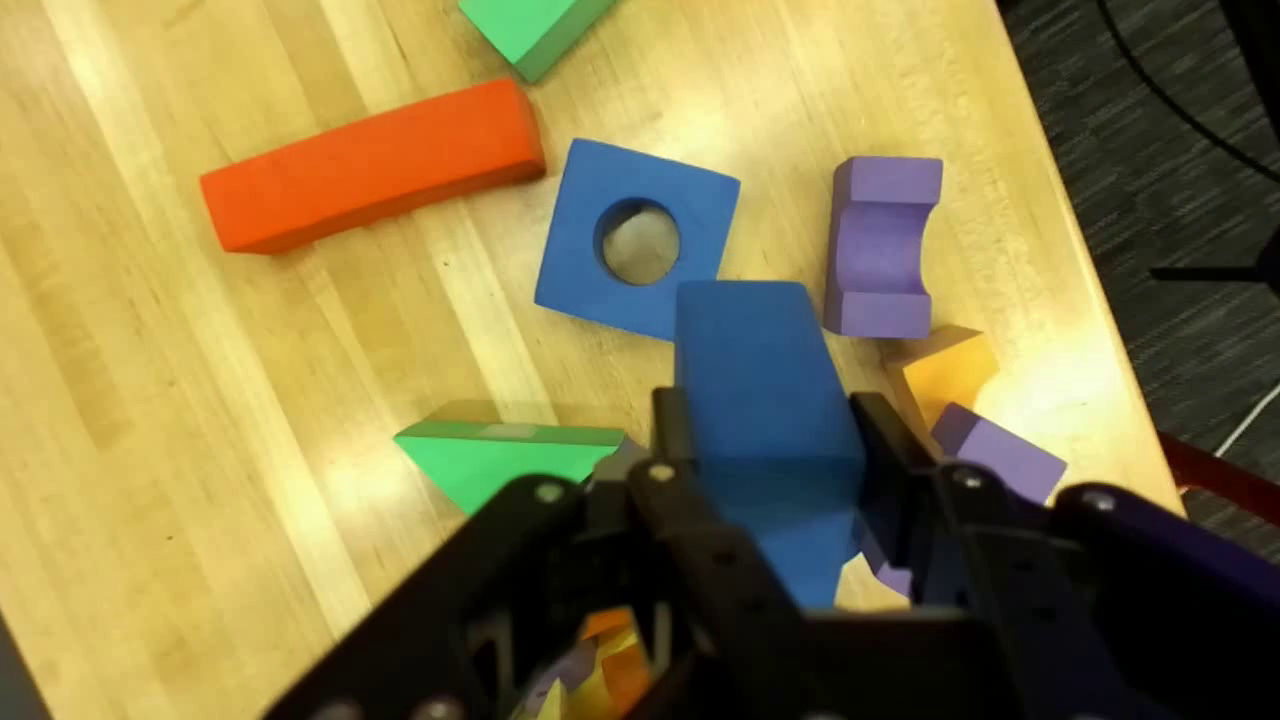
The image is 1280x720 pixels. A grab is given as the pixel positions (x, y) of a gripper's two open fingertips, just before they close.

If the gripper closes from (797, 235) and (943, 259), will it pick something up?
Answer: Yes

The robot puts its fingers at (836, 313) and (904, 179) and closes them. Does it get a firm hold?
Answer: No

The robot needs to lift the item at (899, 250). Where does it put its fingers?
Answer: [[803, 247], [936, 254]]

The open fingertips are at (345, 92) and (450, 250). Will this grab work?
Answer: Yes

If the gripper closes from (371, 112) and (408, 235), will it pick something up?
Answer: Yes

